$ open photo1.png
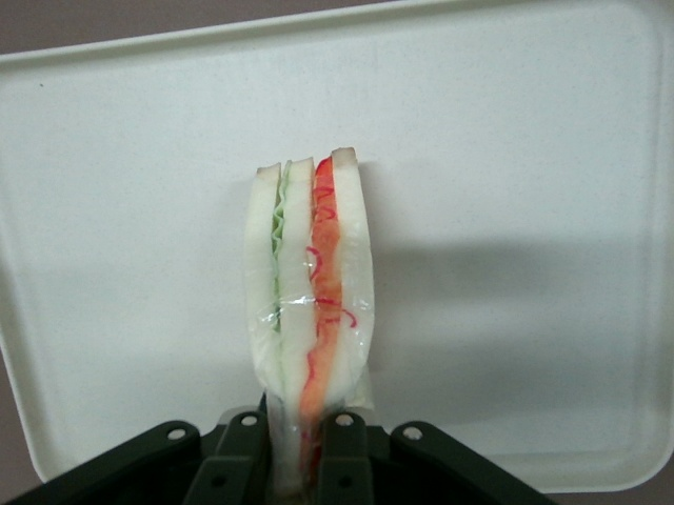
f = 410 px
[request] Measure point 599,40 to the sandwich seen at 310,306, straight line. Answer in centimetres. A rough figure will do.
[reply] 19
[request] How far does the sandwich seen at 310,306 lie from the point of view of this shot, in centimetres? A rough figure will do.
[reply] 14
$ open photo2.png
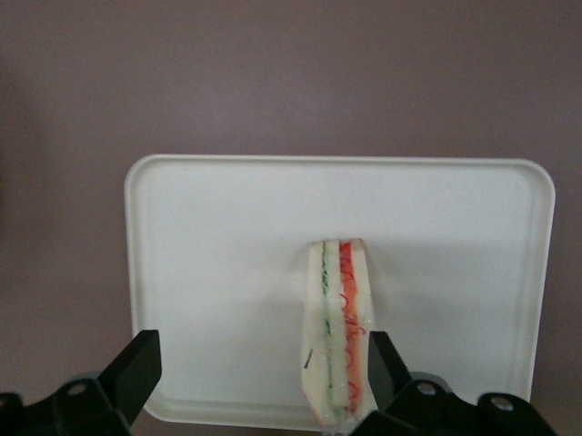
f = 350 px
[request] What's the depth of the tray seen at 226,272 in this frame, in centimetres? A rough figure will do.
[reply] 33
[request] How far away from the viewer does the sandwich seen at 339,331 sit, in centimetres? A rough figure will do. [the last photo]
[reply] 27
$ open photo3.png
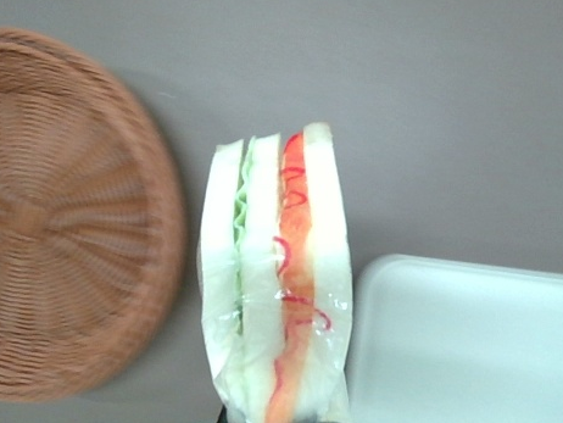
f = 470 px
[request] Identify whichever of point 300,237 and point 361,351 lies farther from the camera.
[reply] point 361,351
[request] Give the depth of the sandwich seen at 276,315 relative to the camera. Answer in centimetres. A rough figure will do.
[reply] 14
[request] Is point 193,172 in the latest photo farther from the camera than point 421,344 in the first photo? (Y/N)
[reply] Y
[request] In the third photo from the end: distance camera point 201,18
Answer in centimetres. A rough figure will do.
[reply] 21
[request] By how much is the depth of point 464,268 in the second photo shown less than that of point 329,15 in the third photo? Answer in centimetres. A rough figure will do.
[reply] 8
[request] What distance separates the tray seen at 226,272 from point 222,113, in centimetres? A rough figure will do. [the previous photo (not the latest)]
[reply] 15
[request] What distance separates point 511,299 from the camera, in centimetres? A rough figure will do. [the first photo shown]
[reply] 22
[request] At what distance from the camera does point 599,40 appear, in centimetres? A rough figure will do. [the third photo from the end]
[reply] 19
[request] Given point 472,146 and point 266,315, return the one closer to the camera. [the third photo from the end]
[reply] point 266,315
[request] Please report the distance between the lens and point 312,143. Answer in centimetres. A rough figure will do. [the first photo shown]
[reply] 21
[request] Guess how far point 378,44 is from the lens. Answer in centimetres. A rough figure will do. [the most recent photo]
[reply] 39
